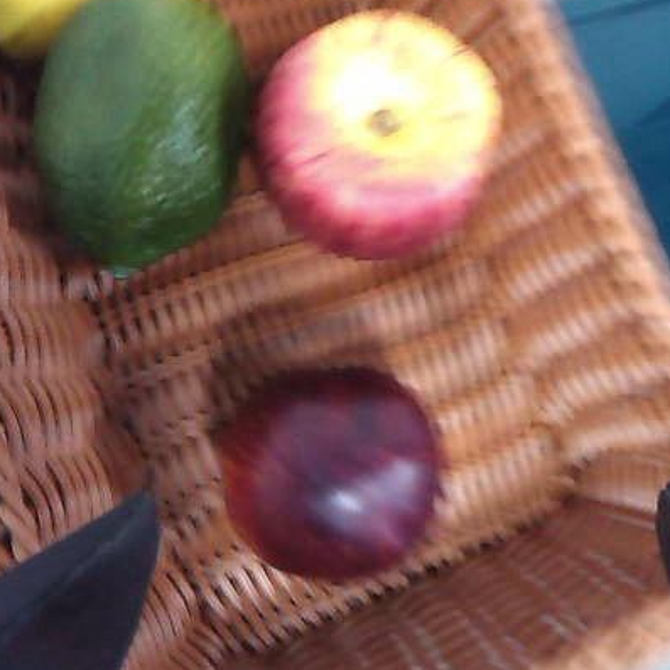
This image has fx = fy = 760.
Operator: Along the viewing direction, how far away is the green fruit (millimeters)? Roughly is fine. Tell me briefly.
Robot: It's 206 millimetres away.
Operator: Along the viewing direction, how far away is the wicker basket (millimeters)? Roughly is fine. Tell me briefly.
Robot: It's 253 millimetres away.
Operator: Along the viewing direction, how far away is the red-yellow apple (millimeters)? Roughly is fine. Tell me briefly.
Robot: It's 208 millimetres away.
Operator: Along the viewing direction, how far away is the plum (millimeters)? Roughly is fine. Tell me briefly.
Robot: It's 192 millimetres away.
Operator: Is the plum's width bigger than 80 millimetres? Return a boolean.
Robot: False
